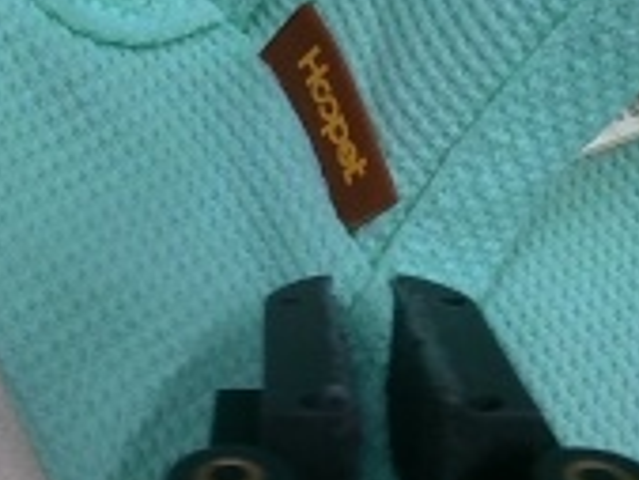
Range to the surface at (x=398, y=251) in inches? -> About 3.9in
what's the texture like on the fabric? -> it has a bumpy, waffle-like weave of small repeating dimples.
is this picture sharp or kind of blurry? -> a bit blurry
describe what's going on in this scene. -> a dark two-fingered gripper is held over a piece of teal textured fabric with visible seams. a brown tag with yellow lettering is sewn onto the fabric just beyond the fingertips. a pale pointed thing pokes in from the right edge.
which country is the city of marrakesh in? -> morocco
